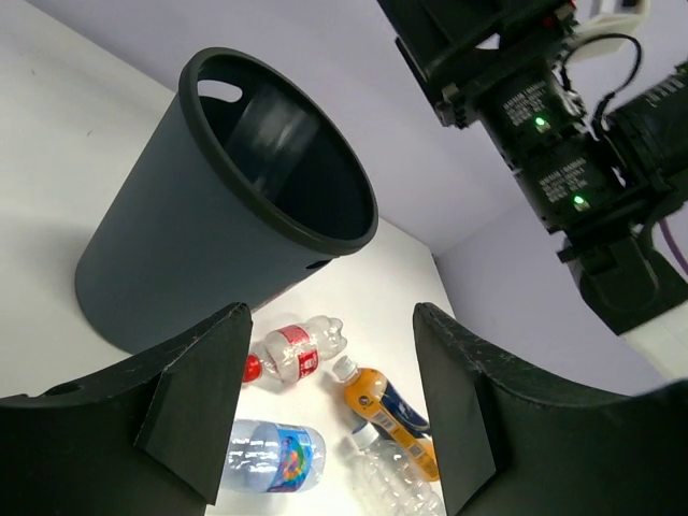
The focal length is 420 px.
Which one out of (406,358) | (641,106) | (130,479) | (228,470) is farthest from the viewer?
(406,358)

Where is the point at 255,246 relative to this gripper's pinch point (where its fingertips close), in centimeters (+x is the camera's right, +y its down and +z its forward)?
(-5.6, -2.8, 13.7)

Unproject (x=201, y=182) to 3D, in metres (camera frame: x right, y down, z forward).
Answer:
(-0.093, -0.052, 0.268)

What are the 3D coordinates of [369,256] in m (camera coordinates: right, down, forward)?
(0.046, -0.016, 0.876)

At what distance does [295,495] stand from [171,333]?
0.228 meters

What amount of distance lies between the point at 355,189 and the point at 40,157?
1.113 feet

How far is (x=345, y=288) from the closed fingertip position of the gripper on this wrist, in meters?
0.595

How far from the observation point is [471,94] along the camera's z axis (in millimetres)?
274

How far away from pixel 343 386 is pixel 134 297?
34.4 cm

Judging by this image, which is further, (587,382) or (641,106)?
(587,382)

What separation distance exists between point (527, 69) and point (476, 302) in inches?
33.93

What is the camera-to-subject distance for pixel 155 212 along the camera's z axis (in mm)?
299

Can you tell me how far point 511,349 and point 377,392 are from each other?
1.747ft

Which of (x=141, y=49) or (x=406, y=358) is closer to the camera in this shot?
(x=141, y=49)

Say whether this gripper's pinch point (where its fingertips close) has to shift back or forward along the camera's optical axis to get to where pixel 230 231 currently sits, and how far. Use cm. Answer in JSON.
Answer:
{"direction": "forward", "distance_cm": 13.0}

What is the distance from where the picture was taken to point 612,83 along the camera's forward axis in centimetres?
83.4

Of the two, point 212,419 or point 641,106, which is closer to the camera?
point 212,419

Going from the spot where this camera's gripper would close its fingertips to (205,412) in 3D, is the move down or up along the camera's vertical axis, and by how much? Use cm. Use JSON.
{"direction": "down", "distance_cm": 2.1}

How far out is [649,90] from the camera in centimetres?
25.6

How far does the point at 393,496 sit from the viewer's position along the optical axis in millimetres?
556

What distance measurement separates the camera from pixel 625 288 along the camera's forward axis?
0.272m

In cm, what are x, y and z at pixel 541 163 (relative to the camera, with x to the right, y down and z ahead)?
(12.9, -6.7, 27.8)

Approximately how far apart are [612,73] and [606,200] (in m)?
0.737

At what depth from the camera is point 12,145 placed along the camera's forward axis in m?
0.426

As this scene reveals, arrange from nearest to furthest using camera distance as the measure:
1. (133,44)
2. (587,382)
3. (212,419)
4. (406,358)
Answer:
(212,419) → (133,44) → (406,358) → (587,382)

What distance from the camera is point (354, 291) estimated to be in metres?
0.758

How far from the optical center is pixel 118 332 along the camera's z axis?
0.378 meters
